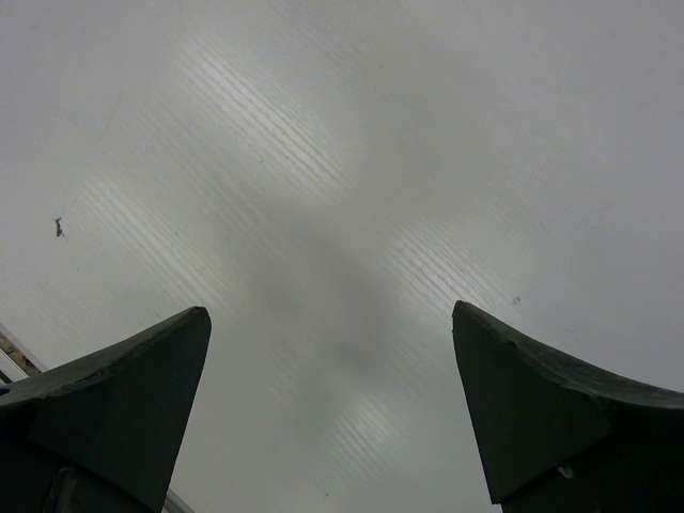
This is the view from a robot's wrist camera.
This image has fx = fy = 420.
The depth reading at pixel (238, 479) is 26 centimeters.
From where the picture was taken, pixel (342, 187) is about 26 centimeters away.
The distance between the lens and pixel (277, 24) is 26 centimeters.
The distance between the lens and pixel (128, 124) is 26 centimeters.
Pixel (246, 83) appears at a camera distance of 26 centimeters.
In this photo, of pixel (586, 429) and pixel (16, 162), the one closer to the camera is pixel (586, 429).
